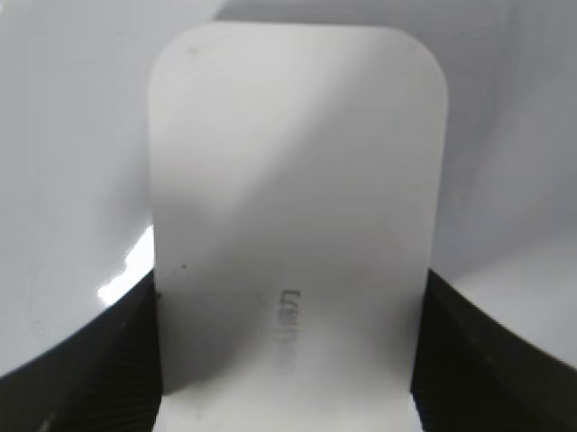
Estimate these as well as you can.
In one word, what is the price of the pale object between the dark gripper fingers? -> Unknown
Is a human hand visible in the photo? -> No, none is visible.
distance from camera to the spot at <400, 49>? -> 9.1 centimetres
Which is at a greater distance from the camera, the spot at <489, 108> or the point seen at <288, 206>? -> the spot at <489, 108>
Give the 3D distance separating the spot at <497, 15> and the point seen at <288, 206>. -> 7.4 centimetres
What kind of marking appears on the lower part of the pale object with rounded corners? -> Small, blurry, dark characters
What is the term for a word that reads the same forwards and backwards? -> A palindrome
